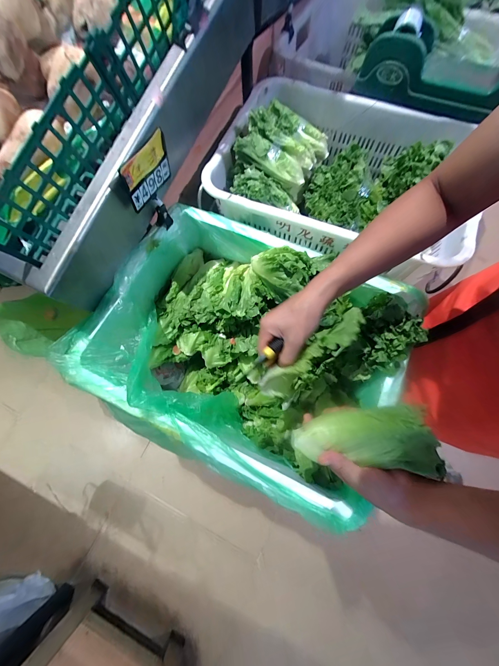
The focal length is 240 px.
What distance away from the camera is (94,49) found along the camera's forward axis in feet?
1.258

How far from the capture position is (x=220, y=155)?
571mm

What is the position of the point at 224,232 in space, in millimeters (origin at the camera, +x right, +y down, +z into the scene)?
(-57, -227, 546)

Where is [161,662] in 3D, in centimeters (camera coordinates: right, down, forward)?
(-27.0, 101.8, 74.3)

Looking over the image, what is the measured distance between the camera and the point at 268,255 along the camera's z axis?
0.473 meters

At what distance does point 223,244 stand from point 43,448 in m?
1.153

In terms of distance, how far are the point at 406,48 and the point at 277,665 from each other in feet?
6.616

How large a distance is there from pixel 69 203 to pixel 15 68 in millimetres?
243

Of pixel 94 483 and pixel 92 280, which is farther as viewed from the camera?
pixel 94 483

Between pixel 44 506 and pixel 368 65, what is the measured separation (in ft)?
5.673

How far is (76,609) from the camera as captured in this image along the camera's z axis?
0.768 metres

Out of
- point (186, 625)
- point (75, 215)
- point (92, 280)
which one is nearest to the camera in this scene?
point (75, 215)

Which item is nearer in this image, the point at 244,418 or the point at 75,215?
the point at 75,215

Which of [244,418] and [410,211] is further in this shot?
[244,418]

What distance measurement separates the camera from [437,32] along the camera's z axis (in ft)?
1.783

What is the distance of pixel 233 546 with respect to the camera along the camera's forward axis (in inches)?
35.92

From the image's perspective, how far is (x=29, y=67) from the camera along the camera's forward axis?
446 millimetres

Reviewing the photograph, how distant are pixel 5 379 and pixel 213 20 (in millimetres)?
1432

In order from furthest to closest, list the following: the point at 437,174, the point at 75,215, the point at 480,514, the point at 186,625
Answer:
1. the point at 186,625
2. the point at 75,215
3. the point at 437,174
4. the point at 480,514

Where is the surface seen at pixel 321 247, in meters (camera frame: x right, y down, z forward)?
(0.173, -0.206, 0.579)

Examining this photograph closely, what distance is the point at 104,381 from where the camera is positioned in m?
0.443

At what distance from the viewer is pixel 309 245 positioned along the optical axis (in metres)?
0.592

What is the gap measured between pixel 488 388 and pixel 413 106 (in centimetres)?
64.9
